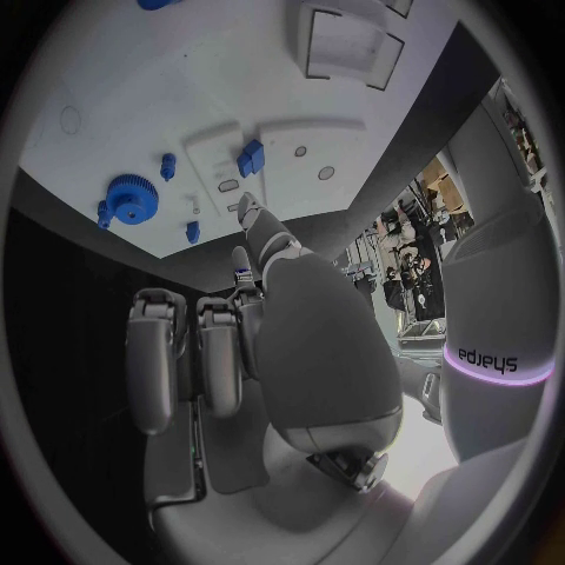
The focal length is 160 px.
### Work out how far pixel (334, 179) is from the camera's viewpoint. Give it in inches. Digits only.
7.6

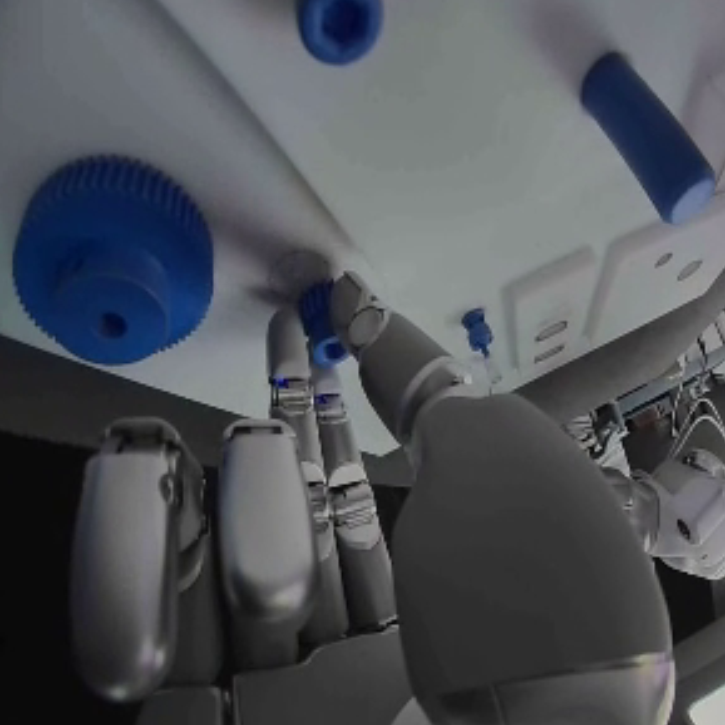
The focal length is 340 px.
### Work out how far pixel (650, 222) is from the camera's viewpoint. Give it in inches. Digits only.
5.5

